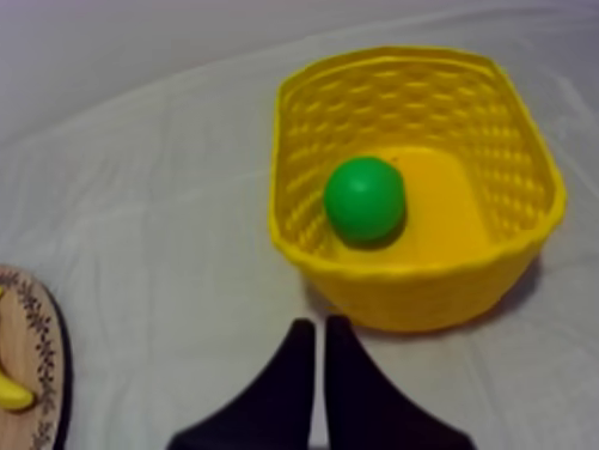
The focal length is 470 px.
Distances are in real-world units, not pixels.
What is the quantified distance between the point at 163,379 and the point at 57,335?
0.351 feet

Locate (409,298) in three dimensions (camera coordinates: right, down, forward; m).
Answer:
(0.060, 0.041, 0.250)

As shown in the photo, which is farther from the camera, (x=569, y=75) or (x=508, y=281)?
(x=569, y=75)

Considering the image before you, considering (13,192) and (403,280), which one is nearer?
(403,280)

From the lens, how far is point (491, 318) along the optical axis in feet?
1.02

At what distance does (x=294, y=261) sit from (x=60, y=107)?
1.672 feet

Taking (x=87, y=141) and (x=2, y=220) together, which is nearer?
(x=2, y=220)

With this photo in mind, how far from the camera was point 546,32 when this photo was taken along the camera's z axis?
21.37 inches

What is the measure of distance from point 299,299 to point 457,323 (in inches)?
4.67

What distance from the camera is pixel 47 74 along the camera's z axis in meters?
0.55

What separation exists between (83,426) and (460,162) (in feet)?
1.29

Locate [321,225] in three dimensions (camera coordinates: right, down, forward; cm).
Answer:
(1.7, 0.0, 36.7)

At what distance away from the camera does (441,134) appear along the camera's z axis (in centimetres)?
41.2

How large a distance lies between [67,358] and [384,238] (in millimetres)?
286

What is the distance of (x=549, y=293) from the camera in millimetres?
314

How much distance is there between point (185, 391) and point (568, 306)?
0.29 m

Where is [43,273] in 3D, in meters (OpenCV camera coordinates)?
(-0.257, 0.048, 0.414)

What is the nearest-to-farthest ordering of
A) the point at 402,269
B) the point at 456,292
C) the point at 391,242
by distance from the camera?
the point at 402,269
the point at 456,292
the point at 391,242

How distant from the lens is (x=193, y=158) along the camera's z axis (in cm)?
47.5

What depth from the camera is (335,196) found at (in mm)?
347

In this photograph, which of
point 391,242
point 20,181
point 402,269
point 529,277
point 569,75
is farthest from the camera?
point 20,181

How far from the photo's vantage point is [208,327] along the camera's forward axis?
34.8 cm

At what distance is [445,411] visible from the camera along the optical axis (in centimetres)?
27.6
